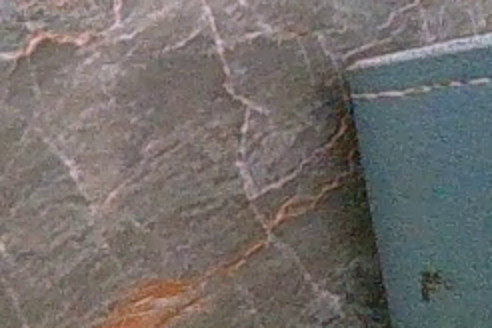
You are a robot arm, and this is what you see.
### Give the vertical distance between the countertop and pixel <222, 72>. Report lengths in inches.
0.0

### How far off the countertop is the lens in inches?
3.3

